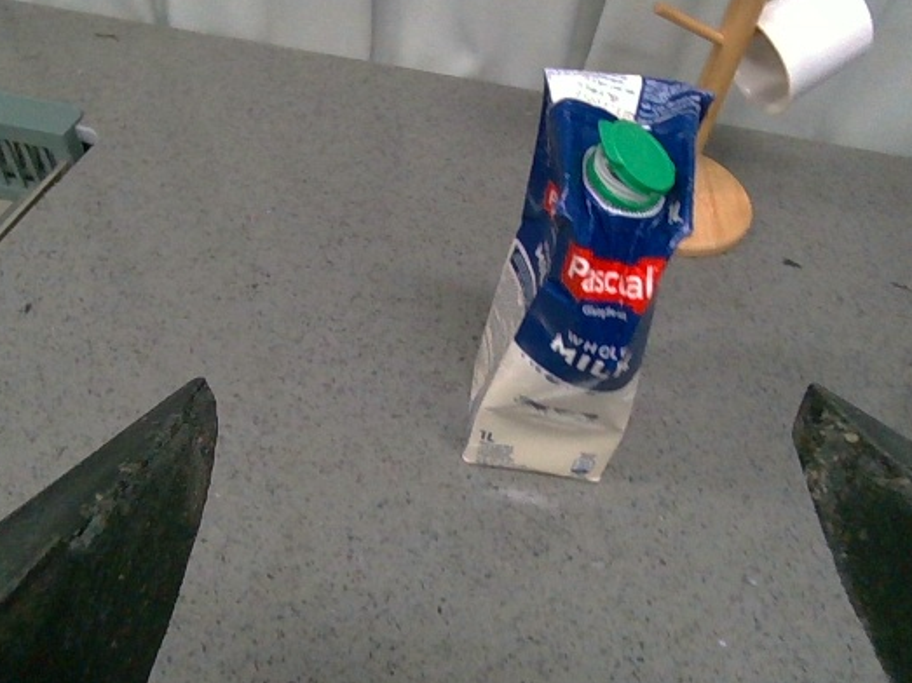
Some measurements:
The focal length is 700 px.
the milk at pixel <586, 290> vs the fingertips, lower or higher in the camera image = higher
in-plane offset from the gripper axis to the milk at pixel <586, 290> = right 4.3 centimeters, down 6.1 centimeters
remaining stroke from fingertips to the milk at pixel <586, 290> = 13.6 centimeters
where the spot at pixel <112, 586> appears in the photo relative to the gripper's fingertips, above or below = below
